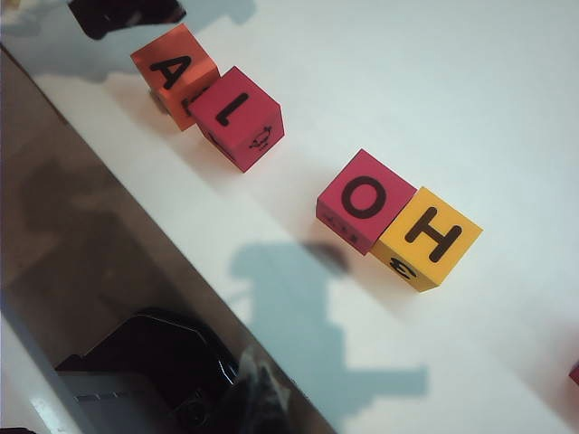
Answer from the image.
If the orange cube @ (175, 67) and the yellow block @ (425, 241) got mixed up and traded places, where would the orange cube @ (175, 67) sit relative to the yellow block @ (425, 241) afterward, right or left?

Right

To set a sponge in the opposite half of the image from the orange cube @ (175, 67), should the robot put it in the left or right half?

Right

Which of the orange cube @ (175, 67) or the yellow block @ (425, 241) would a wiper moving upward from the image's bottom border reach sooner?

The yellow block

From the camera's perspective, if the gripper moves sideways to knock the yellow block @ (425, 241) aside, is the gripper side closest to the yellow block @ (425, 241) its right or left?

Right

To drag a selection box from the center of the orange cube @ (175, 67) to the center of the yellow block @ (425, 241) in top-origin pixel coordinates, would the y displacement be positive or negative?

Positive

